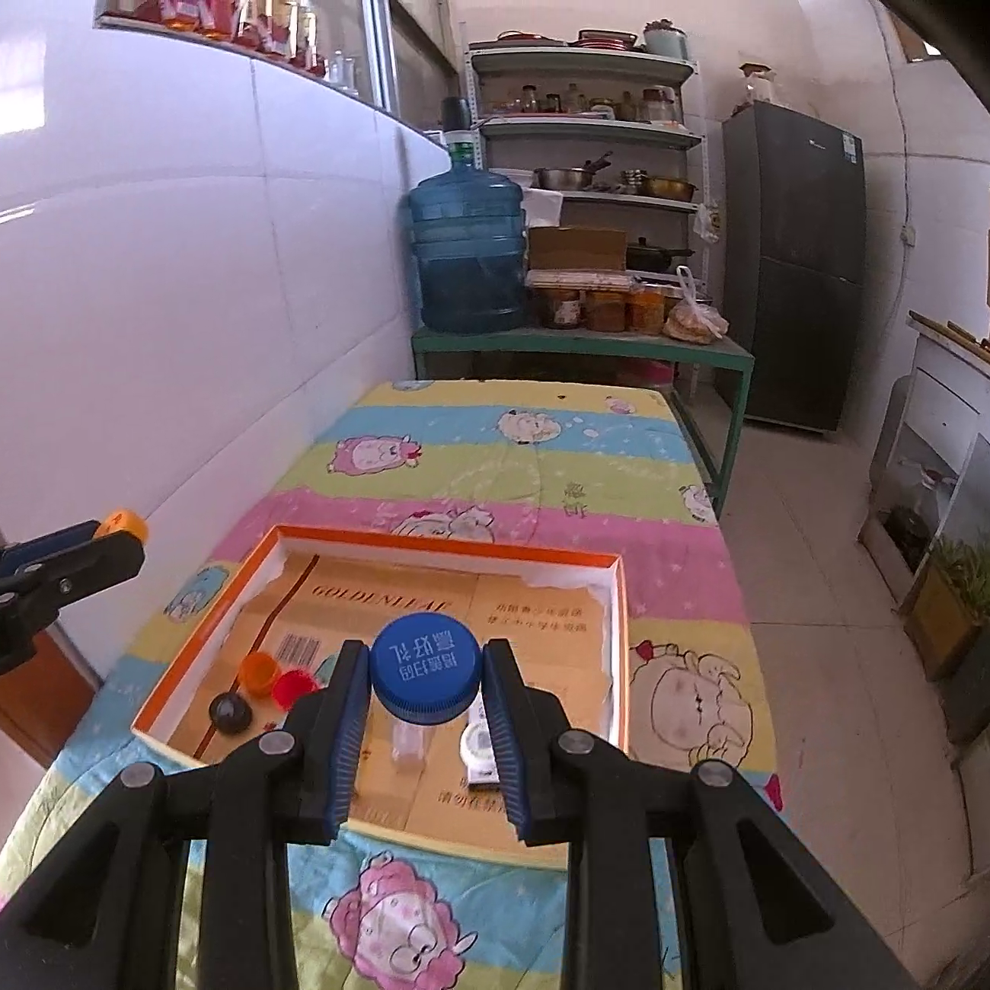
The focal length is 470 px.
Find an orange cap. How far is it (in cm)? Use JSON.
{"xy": [257, 672], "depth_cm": 30.3}
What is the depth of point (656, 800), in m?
0.062
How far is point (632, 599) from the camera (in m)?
0.346
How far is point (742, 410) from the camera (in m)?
0.907
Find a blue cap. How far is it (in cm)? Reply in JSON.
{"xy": [426, 665], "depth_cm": 11.7}
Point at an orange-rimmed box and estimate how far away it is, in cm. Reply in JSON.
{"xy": [342, 582], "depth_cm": 38.9}
